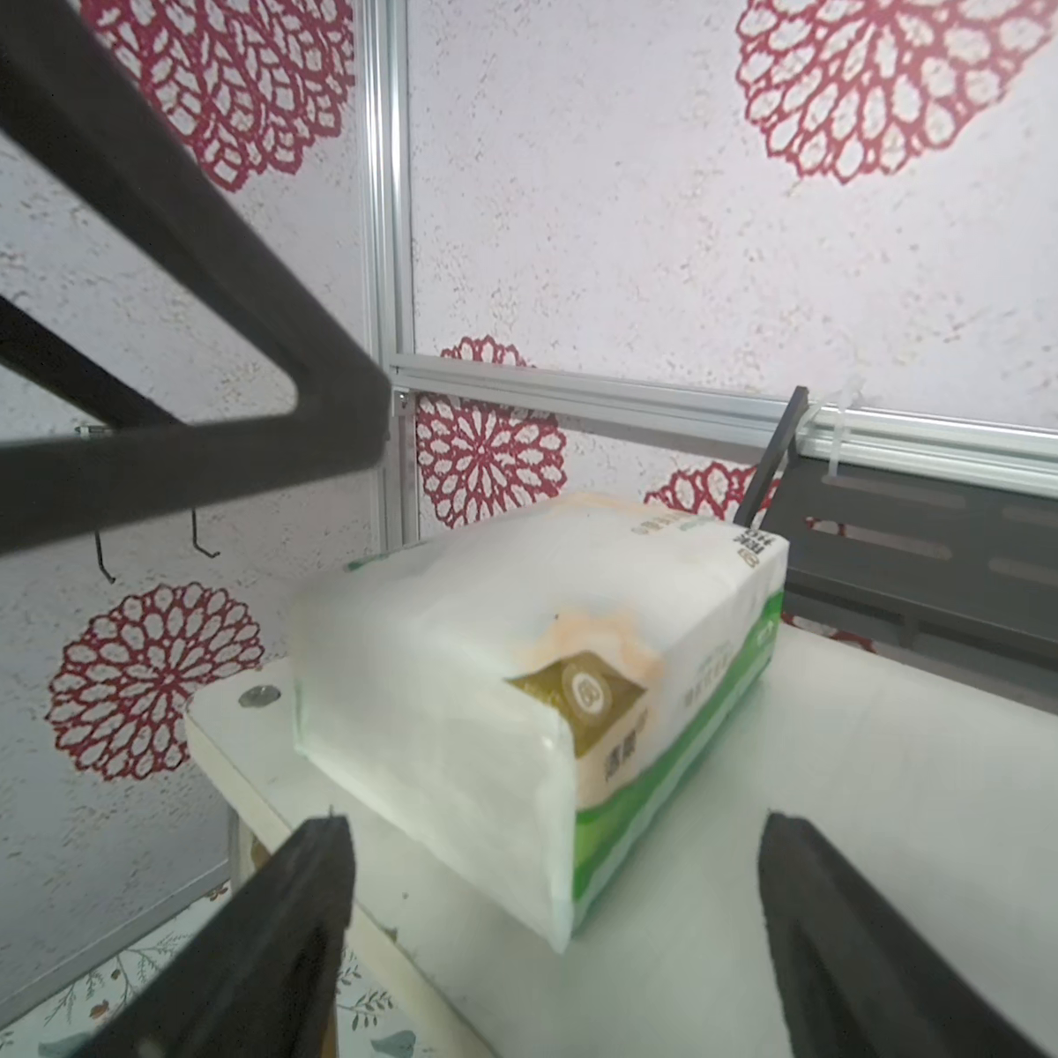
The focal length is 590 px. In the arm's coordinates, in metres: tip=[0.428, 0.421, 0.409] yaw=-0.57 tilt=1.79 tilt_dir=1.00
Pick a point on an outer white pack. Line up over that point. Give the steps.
Outer white pack: at (522, 666)
Going straight down, the gripper lands at: (556, 1049)
Gap right in the picture ~ -0.007 m
Gap up in the picture ~ 0.032 m
Picture right, in the arm's axes = (cos(yaw), sin(yaw)) = (cos(-0.57), sin(-0.57)) = (0.842, -0.540)
Picture up, in the arm's axes = (-sin(yaw), cos(yaw)) = (0.540, 0.842)
Move = gap right * picture right + gap up * picture up = -0.007 * (0.842, -0.540) + 0.032 * (0.540, 0.842) = (0.011, 0.031) m
New position = tip + move = (0.428, 0.421) + (0.011, 0.031) = (0.439, 0.452) m
Length of the move = sqrt(0.011**2 + 0.031**2) = 0.033 m
Lined up to begin with (within 0.02 m)? 0.033 >= 0.02, so no
